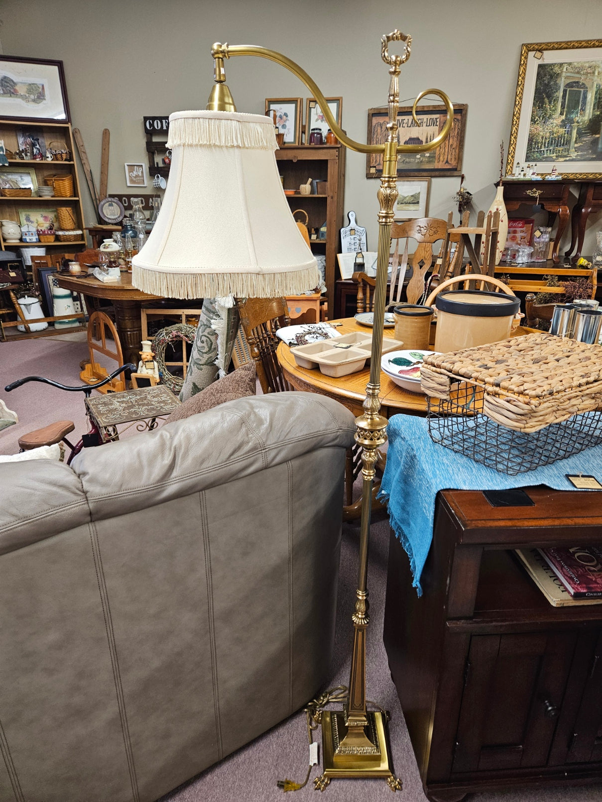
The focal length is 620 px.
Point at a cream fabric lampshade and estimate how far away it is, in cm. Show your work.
Position in the image: (223, 216)
Edge pixels: (217, 111), (229, 294)
Span in the image = sqrt((229 - 217)**2 + (294 - 111)**2) = 183 px
True span ~ 34.0 cm
Depth = focal length * true span / span in the image = 620 * 34.0 / 183 = 115.2 cm
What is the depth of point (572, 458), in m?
1.350
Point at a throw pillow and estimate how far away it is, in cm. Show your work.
Position in the image: (219, 393)
Edge pixels: (169, 419), (254, 374)
Span in the image = sqrt((254 - 169)**2 + (419 - 374)**2) = 96 px
True span ~ 28.6 cm
Depth = focal length * true span / span in the image = 620 * 28.6 / 96 = 184.7 cm
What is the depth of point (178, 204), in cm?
114.3
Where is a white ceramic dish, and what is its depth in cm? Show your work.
Position in the image: (340, 353)
Edge pixels: (295, 360), (402, 344)
Span in the image = sqrt((402 - 295)**2 + (360 - 344)**2) = 108 px
True span ~ 34.1 cm
Depth = focal length * true span / span in the image = 620 * 34.1 / 108 = 195.8 cm
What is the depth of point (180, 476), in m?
1.258
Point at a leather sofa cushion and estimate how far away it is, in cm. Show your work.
Position in the image: (208, 450)
Edge pixels: (83, 486), (348, 411)
Span in the image = sqrt((348 - 83)**2 + (486 - 411)**2) = 275 px
True span ~ 58.5 cm
Depth = focal length * true span / span in the image = 620 * 58.5 / 275 = 131.9 cm
